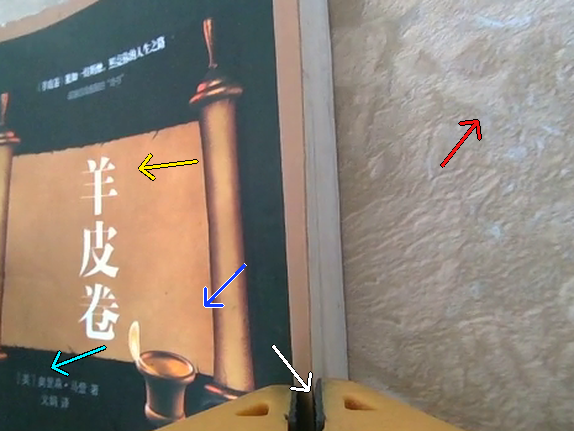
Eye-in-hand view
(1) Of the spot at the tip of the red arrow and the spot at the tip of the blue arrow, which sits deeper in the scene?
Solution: The spot at the tip of the blue arrow.
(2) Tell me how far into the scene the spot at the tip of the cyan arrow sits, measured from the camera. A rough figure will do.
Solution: 146 millimetres.
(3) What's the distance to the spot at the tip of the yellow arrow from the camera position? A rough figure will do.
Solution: 127 millimetres.
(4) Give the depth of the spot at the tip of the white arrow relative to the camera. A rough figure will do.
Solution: 91 millimetres.
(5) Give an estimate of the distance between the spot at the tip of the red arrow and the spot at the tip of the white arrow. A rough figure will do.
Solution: 58 millimetres.
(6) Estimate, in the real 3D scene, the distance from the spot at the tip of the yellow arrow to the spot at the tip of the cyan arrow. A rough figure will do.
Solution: 69 millimetres.
